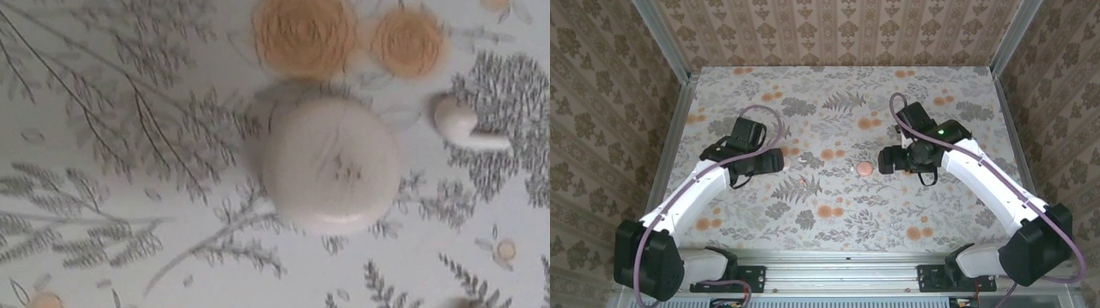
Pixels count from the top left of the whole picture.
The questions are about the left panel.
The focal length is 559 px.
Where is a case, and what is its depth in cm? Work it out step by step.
Position in the image: (330, 161)
Edges: (260, 165), (400, 165)
Apparent span = 400 − 260 = 140 px
Physical span ≈ 4.9 cm
Distance from the camera = focal length × physical span / apparent span = 559 × 4.9 / 140 = 19.6 cm
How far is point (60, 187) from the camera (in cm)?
20.0
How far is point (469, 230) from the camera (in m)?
0.217
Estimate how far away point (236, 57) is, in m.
0.209
